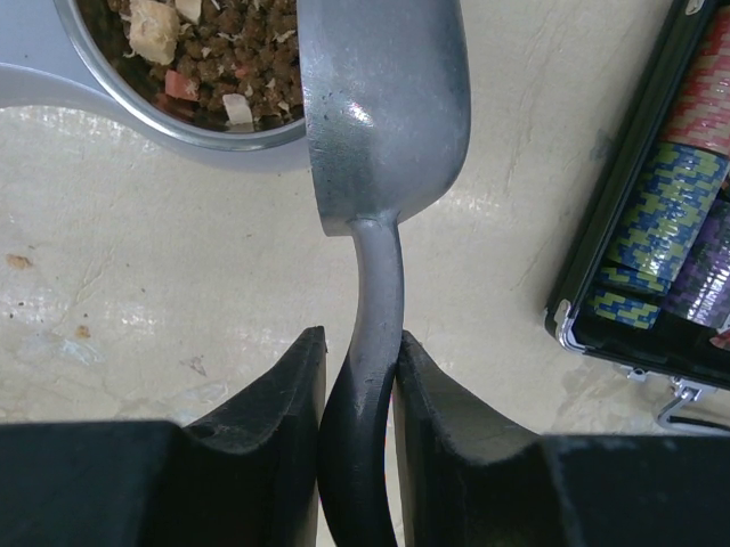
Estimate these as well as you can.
1. Distance, point (366, 139) to point (218, 419) in mm?
69 mm
2. Distance, point (290, 372) to point (6, 376) in mm?
266 mm
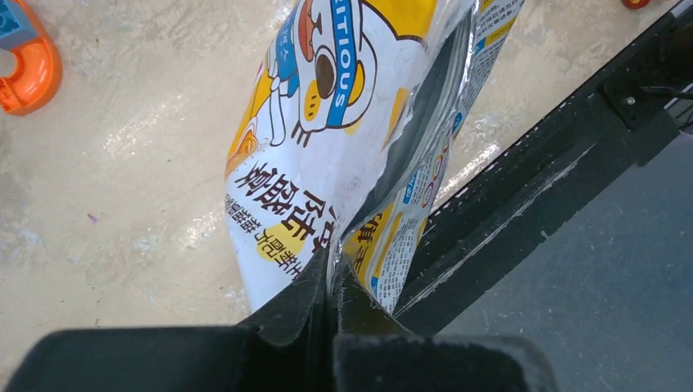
3. Distance, point (263, 317) to point (613, 274) in mm?
489 mm
4. Distance, point (476, 326) to point (613, 239) in mm?
200 mm
